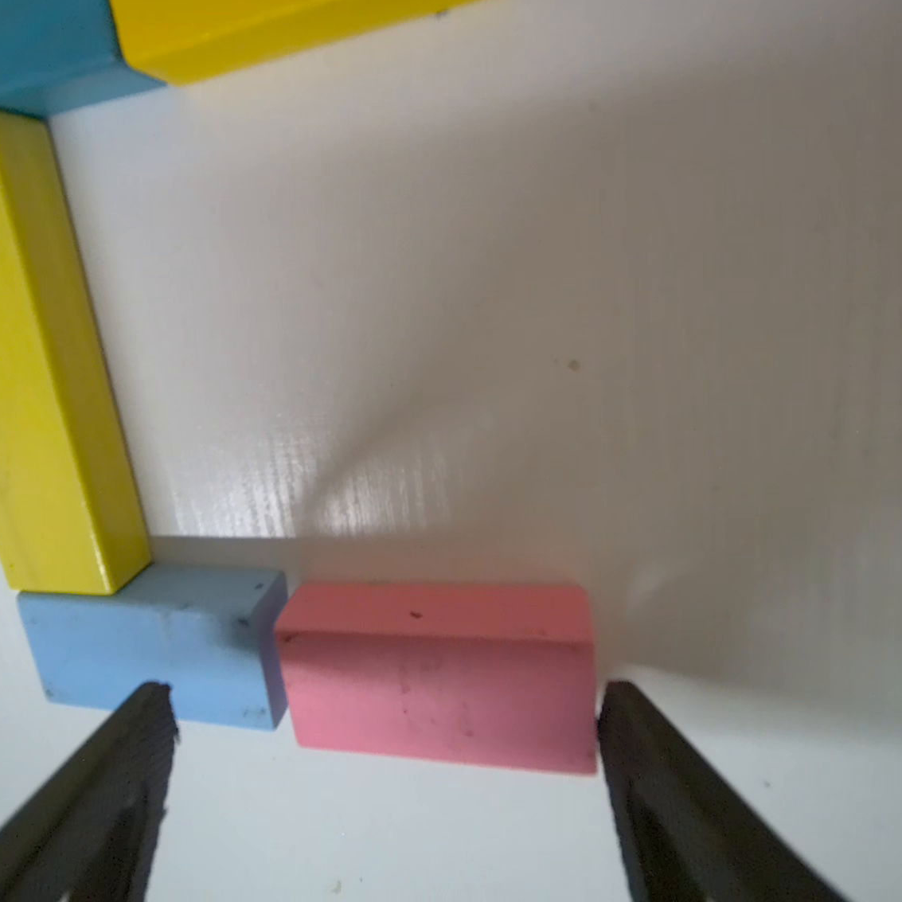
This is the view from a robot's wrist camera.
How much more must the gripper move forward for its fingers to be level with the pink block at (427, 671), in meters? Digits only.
0.008
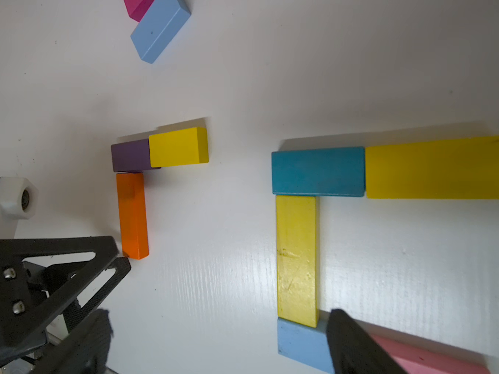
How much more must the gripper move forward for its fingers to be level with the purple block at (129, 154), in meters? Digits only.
0.183
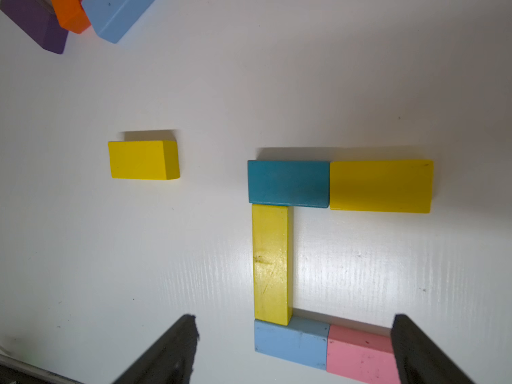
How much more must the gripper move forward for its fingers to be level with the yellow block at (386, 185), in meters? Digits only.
0.068
